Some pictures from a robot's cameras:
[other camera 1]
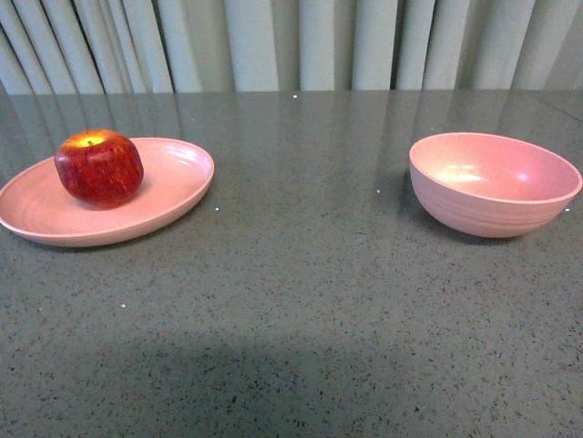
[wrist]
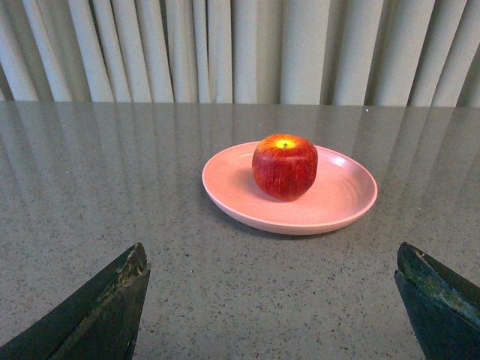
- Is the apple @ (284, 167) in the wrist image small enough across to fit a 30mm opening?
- No.
